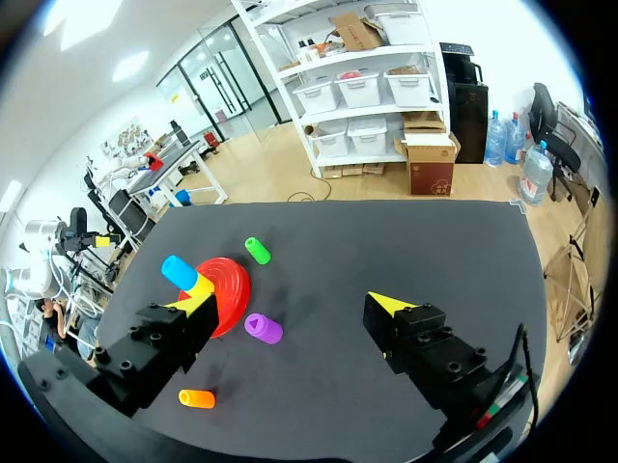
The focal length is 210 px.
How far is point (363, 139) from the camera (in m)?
1.42
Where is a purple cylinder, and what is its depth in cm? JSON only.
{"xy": [261, 327], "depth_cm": 23.8}
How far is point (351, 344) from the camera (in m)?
0.23
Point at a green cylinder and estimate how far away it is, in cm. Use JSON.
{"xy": [254, 246], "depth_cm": 35.1}
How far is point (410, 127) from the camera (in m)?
1.20
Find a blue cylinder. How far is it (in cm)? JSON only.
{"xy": [177, 270], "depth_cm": 29.3}
